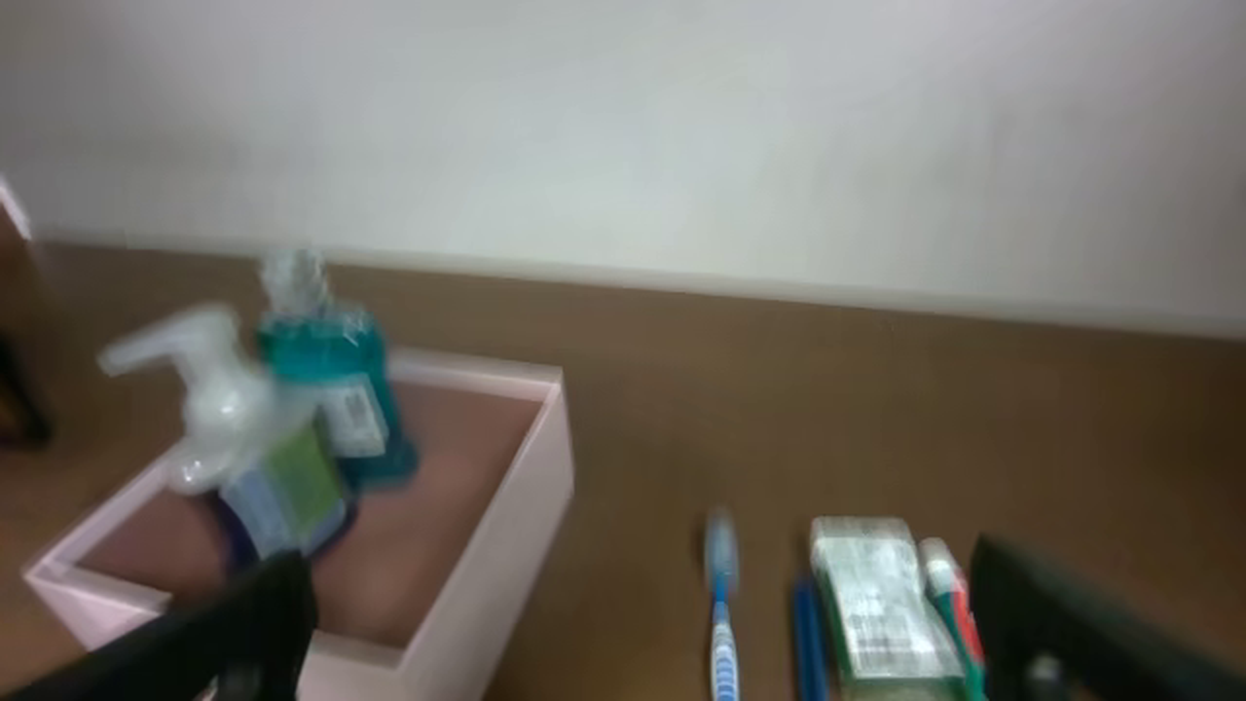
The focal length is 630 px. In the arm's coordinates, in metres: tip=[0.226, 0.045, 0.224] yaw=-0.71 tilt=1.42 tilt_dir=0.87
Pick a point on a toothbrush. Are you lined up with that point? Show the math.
Toothbrush: pixel (721, 534)
Going straight down, the gripper lands: below the image
Gap right in the image ≈ 0.051 m
Gap up in the image ≈ 0.189 m
Image right, in the arm's axes = (cos(yaw), sin(yaw)) = (cos(-0.71), sin(-0.71)) = (0.758, -0.652)
Image up, in the arm's axes = (-sin(yaw), cos(yaw)) = (0.652, 0.758)
Move = gap right × image right + gap up × image up = 0.051 × (0.758, -0.652) + 0.189 × (0.652, 0.758) = (0.162, 0.110) m
Target = tip + move = (0.226, 0.045) + (0.162, 0.110) = (0.388, 0.155) m
Length of the move = √(0.162² + 0.110²) = 0.196 m
Lined up (within 0.02 m)? 0.196 ≥ 0.02, so no
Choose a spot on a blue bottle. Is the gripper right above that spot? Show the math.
Blue bottle: pixel (322, 343)
Going straight down, the gripper lands: below the image
Gap right in the image ≈ -0.178 m
Gap up in the image ≈ 0.245 m
Image right, in the arm's axes = (cos(yaw), sin(yaw)) = (cos(-0.71), sin(-0.71)) = (0.758, -0.652)
Image up, in the arm's axes = (-sin(yaw), cos(yaw)) = (0.652, 0.758)
Move = gap right × image right + gap up × image up = -0.178 × (0.758, -0.652) + 0.245 × (0.652, 0.758) = (0.025, 0.302) m
Target = tip + move = (0.226, 0.045) + (0.025, 0.302) = (0.251, 0.347) m
Length of the move = √(0.025² + 0.302²) = 0.303 m
Lined up (within 0.02 m)? 0.303 ≥ 0.02, so no
